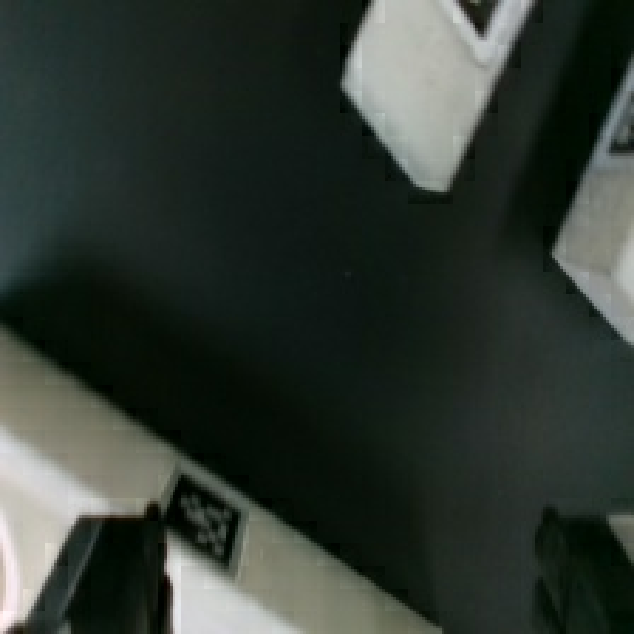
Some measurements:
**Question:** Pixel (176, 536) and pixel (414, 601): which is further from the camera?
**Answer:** pixel (414, 601)

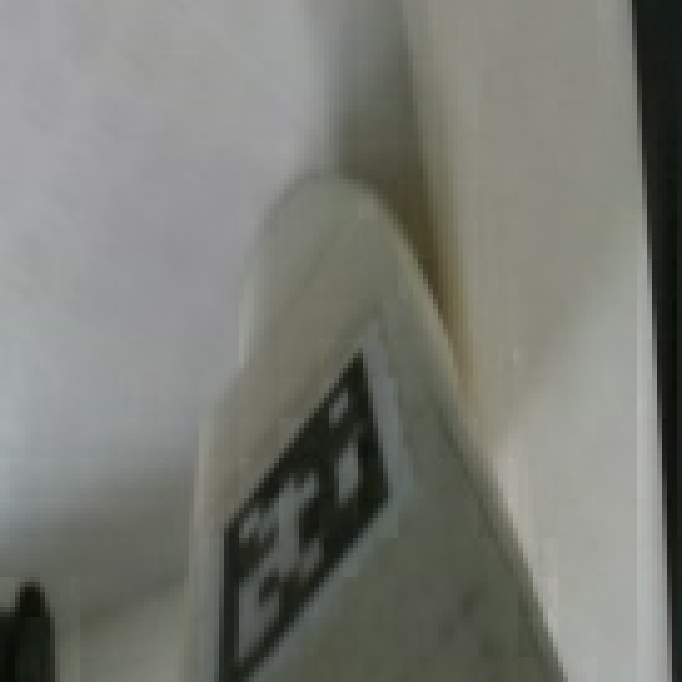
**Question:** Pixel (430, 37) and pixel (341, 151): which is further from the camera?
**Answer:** pixel (341, 151)

